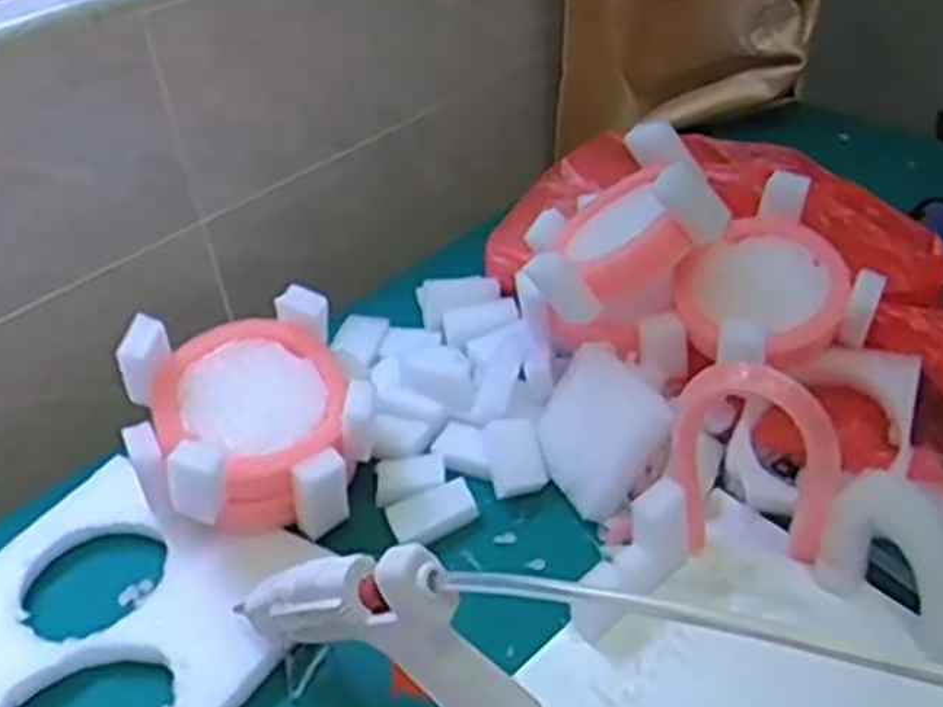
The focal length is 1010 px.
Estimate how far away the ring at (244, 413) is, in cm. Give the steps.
Endpoints: (128, 398), (374, 398)
True size ≈ 13.6 cm
Size in pixels = 374 - 128 = 246 px
Depth = focal length * true size / size in pixels = 1010 * 13.6 / 246 = 55.8 cm
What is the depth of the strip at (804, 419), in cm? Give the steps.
Endpoints: (792, 377), (793, 558)
True size ≈ 8.7 cm
Size in pixels = sqrt((793 - 792)^2 + (558 - 377)^2) = 181 px
Depth = focal length * true size / size in pixels = 1010 * 8.7 / 181 = 48.5 cm
